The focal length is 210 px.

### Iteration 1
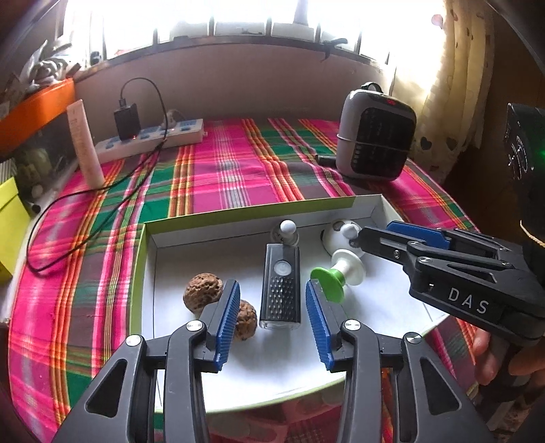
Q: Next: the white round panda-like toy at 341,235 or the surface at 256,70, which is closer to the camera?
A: white round panda-like toy at 341,235
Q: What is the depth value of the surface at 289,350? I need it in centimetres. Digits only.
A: 13.2

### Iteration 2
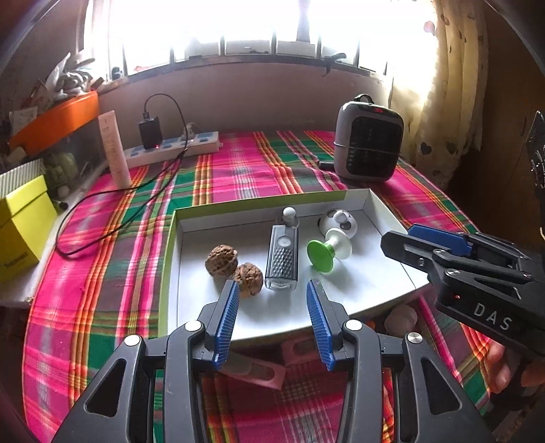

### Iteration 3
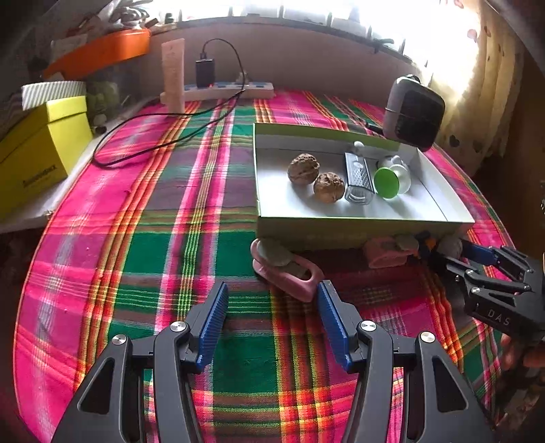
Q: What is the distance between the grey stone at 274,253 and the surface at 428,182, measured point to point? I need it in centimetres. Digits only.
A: 25.1
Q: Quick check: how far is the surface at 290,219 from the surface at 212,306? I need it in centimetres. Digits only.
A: 6.6
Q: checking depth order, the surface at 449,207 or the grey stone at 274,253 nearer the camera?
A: grey stone at 274,253
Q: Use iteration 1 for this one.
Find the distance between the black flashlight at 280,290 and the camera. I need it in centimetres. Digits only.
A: 14.0

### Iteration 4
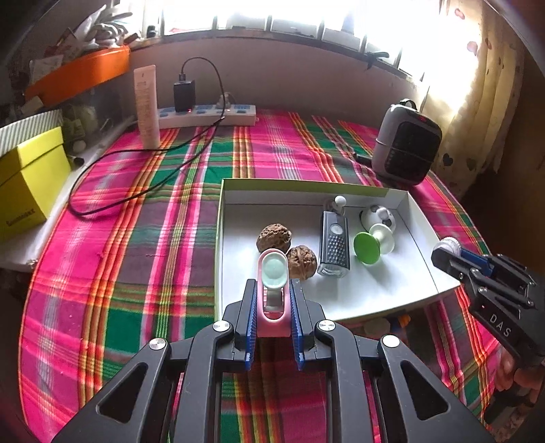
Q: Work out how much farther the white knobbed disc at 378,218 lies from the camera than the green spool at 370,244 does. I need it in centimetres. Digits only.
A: 3.7
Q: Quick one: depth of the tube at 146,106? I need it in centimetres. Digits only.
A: 23.8
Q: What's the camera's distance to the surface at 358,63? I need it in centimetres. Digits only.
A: 41.6
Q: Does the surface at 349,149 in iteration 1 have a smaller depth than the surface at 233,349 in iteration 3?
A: No.
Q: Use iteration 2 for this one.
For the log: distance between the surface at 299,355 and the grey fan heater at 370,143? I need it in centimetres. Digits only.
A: 30.1
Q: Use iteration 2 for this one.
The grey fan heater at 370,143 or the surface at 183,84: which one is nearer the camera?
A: grey fan heater at 370,143
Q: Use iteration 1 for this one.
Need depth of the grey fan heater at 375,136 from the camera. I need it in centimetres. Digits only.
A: 23.3
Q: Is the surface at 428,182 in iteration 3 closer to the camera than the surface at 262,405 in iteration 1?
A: No.
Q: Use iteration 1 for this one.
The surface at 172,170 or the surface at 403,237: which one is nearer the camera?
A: surface at 403,237
